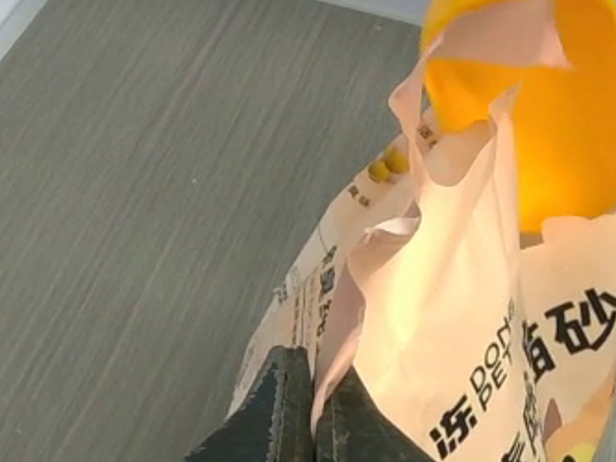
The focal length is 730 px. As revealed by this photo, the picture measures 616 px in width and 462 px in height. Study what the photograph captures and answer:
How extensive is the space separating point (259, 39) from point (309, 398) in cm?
50.5

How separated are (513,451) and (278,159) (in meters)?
0.34

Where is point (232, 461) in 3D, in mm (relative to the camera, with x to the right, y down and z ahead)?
(-9, 28, 87)

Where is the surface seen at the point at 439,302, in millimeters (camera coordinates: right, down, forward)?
(32, 18, 177)

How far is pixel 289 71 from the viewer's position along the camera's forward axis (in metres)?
0.57

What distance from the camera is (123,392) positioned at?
0.43 metres

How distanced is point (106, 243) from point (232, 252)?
0.278 ft

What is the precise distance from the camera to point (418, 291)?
170mm

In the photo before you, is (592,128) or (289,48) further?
(289,48)

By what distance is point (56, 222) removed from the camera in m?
0.50

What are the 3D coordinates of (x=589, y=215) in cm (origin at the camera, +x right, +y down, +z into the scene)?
(10.2, -0.6, 26.1)

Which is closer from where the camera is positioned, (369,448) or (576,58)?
(369,448)

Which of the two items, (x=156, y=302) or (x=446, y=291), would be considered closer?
(x=446, y=291)

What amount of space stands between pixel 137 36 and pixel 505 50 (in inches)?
17.48

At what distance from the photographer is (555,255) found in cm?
26.6

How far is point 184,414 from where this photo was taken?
424 mm

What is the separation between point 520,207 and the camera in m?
0.26

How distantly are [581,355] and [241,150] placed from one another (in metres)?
0.31

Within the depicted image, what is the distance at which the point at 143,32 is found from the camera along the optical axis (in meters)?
0.59

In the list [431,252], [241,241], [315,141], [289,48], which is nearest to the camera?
[431,252]

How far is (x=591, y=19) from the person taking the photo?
0.20 meters

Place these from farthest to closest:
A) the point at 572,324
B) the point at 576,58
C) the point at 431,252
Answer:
the point at 572,324, the point at 576,58, the point at 431,252

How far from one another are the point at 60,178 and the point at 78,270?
0.258 ft
